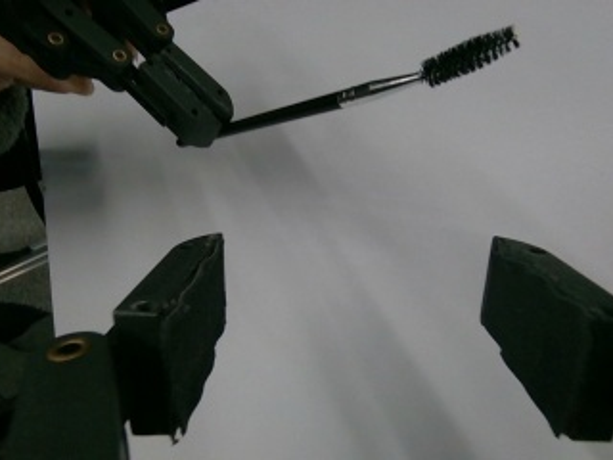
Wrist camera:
(1) From this vantage point, how far off is the spot at (227, 140), in centimeters? Reply in plain English.
Solution: About 30.2 cm.
(2) Is the camera more than 9.9 cm away from the spot at (424, 196)?
Solution: yes
(3) Which one is more distant from the lens: the spot at (518, 286) or the spot at (602, 244)? Reply in plain English.
Solution: The spot at (602, 244).
(4) The spot at (587, 434) is less than 5 cm from camera, true?
Solution: no
(5) What's the camera depth reading for the spot at (564, 361), in centimeters? Reply in plain English.
Solution: Around 7.1 cm.
